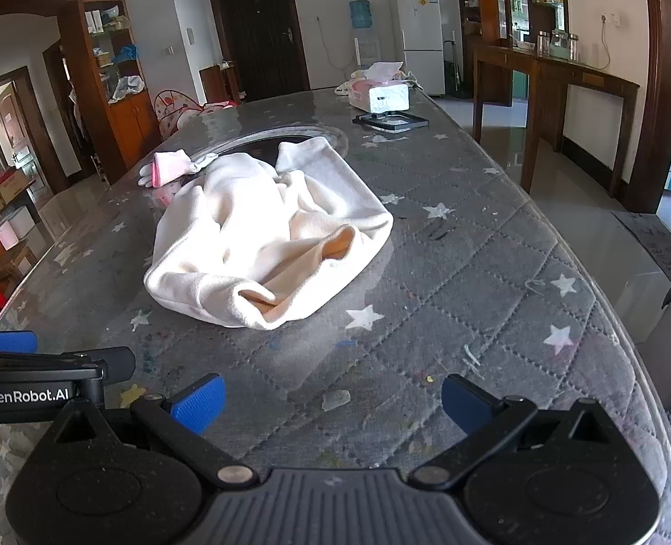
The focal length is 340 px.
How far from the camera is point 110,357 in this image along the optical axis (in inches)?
5.51

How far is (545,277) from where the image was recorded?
0.735ft

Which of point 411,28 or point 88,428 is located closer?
point 88,428

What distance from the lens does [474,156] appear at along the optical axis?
1.344 ft

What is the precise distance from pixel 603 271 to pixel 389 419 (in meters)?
1.495

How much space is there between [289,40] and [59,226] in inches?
137.99

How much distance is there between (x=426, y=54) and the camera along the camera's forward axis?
10.563 feet

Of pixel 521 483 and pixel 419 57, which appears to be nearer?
pixel 521 483

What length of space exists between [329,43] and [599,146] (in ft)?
11.093

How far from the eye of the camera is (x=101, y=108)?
7.820 feet

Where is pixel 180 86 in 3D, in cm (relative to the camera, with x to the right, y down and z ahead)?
(-172.3, -212.0, 305.2)

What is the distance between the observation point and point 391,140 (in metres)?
0.477

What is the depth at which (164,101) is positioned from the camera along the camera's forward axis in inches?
122.06

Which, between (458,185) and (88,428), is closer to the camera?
(88,428)

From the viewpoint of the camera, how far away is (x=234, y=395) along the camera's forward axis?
0.183 m

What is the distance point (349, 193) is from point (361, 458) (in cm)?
26.2

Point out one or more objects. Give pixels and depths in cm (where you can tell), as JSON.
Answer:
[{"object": "cream garment", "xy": [265, 235], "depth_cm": 25.5}, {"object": "wooden side table", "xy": [554, 86]}]

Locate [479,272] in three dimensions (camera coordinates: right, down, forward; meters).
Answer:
(0.109, -0.001, 0.238)
